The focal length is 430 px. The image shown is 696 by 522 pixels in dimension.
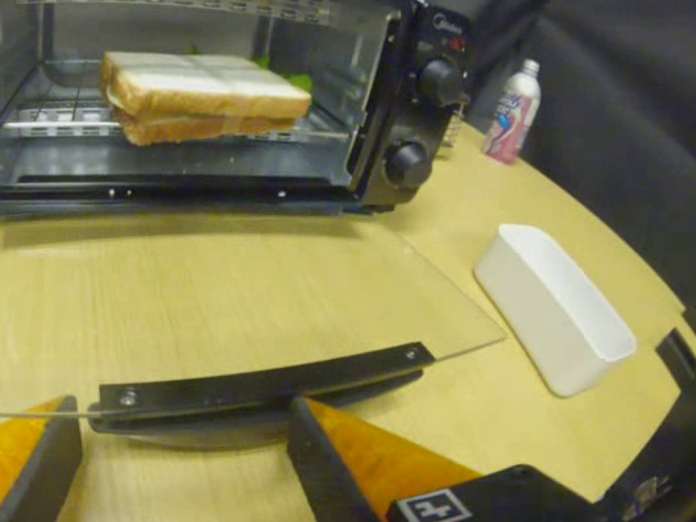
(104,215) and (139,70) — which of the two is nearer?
(139,70)

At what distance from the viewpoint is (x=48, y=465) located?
87mm

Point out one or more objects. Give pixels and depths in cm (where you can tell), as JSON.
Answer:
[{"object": "dark handle", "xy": [262, 393], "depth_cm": 14.3}, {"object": "wire rack", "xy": [58, 123]}, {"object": "black toaster oven", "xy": [197, 77], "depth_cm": 21.7}]

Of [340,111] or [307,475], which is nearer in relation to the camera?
[307,475]

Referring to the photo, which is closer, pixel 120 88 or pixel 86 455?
pixel 86 455

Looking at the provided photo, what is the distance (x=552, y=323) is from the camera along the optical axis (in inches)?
10.03

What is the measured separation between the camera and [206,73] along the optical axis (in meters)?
0.227

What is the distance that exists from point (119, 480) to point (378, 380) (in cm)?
11.1

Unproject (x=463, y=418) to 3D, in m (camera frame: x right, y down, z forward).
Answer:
(0.069, 0.095, 0.216)

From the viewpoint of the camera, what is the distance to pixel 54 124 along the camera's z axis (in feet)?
0.708

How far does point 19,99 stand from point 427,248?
0.355 metres

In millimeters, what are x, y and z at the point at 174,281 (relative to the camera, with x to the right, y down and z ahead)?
(-97, 14, 229)

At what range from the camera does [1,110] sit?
0.619 ft

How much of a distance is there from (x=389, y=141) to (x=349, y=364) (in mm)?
197

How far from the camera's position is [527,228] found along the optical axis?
13.11 inches

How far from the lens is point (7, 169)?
19.7cm

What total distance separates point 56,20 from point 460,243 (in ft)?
1.488

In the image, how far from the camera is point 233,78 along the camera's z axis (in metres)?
0.232
